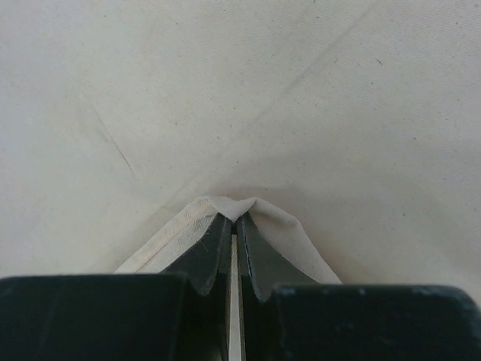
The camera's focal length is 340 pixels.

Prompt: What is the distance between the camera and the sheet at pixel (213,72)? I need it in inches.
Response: 6.2

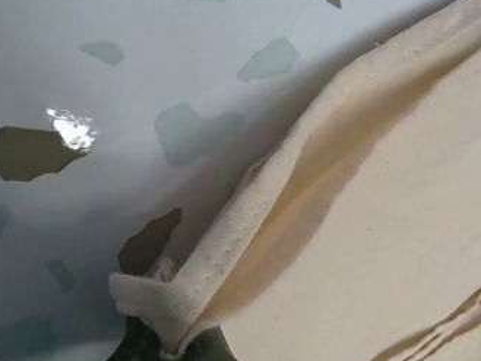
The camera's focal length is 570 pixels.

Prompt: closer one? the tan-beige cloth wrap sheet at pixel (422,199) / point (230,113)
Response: point (230,113)

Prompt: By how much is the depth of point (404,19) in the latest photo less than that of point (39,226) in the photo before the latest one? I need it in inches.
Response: 3.5

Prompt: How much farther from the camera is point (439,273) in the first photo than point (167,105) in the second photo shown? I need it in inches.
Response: 1.3

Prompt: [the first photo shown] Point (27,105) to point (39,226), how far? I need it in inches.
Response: 3.3

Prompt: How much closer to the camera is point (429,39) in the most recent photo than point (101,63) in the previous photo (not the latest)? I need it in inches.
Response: 1.4

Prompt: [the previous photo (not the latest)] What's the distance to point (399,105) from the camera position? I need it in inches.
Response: 5.3

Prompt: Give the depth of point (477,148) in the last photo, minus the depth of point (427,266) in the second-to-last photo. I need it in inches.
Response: 1.7

